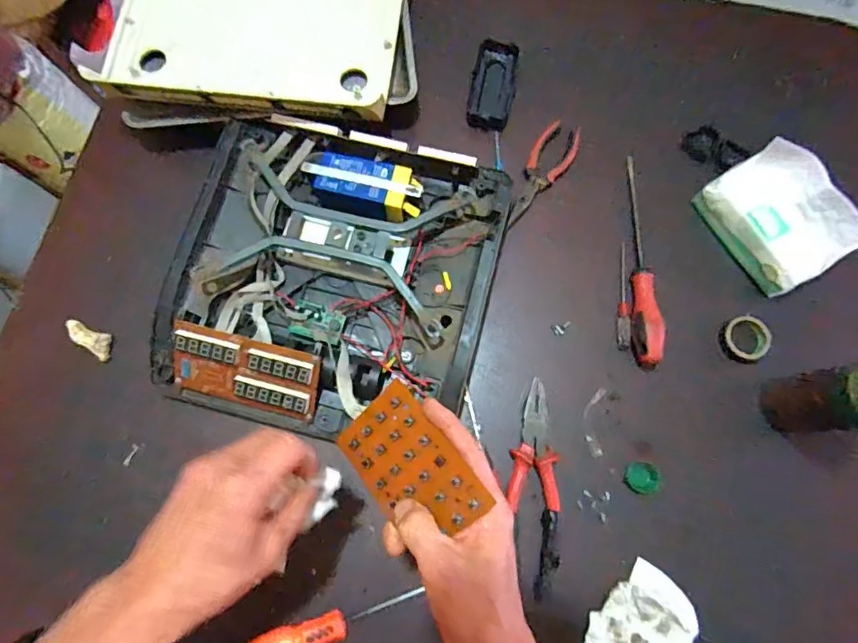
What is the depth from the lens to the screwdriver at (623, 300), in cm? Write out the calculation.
Edges: (623, 242), (623, 350)
Actual size across the line of sight ≈ 12.2 cm
Size in pixels = 350 − 242 = 108 px
Focal length ≈ 520 px
Distance = focal length × actual size / size in pixels = 520 × 12.2 / 108 = 58.7 cm
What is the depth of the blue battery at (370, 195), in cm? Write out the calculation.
Edges: (312, 176), (420, 198)
Actual size across the line of sight ≈ 12.3 cm
Size in pixels = √((420 − 312)² + (198 − 176)²) = 110 px
Distance = focal length × actual size / size in pixels = 520 × 12.3 / 110 = 58.1 cm
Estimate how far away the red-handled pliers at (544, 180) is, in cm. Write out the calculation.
Edges: (579, 128), (507, 228)
Actual size across the line of sight ≈ 14.7 cm
Size in pixels = √((579 − 507)² + (228 − 128)²) = 123 px
Distance = focal length × actual size / size in pixels = 520 × 14.7 / 123 = 62.1 cm
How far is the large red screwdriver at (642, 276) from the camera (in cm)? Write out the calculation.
Edges: (633, 158), (640, 367)
Actual size across the line of sight ≈ 23.5 cm
Size in pixels = √((640 − 633)² + (367 − 158)²) = 209 px
Distance = focal length × actual size / size in pixels = 520 × 23.5 / 209 = 58.5 cm
